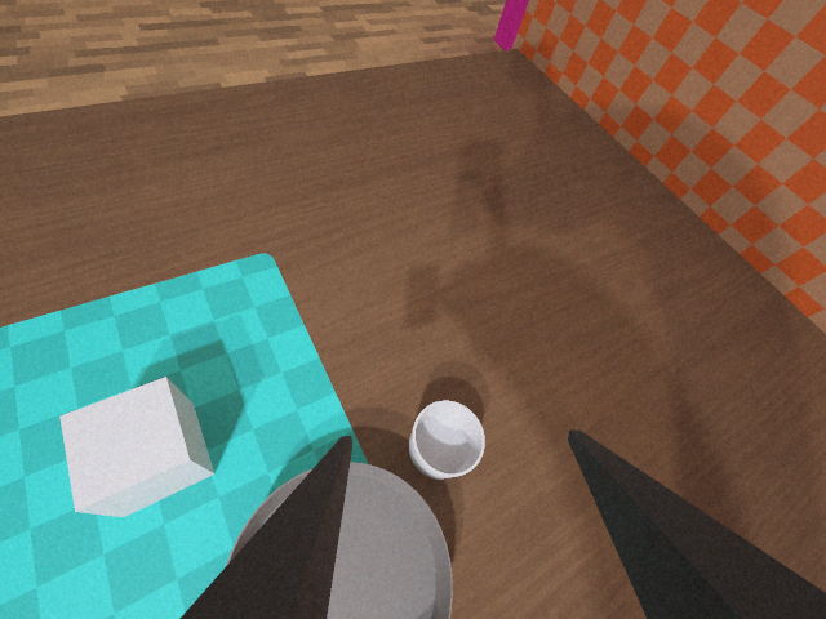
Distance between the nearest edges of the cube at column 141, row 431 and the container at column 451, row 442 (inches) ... 5.2 inches
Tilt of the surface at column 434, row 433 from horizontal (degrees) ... 0 deg
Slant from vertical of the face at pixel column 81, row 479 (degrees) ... 90 deg
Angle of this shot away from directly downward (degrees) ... 32 deg
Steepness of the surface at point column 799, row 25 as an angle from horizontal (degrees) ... 90 deg
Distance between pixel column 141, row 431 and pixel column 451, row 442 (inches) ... 7.9 inches
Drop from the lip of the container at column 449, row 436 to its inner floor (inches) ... 1.1 inches
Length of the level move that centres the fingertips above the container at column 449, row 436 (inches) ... 1.9 inches
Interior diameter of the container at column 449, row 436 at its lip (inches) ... 1.9 inches
